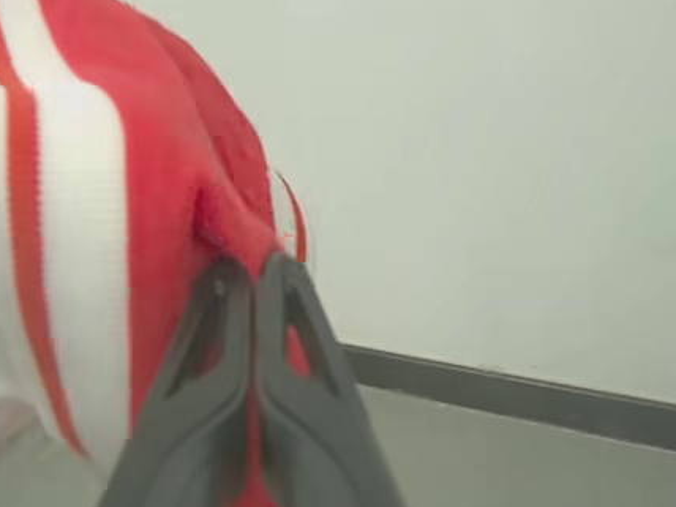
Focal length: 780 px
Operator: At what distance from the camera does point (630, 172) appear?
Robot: 54.3 cm
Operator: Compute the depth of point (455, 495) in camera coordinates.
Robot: 70.5 cm
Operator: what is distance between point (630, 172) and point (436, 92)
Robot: 14.7 cm
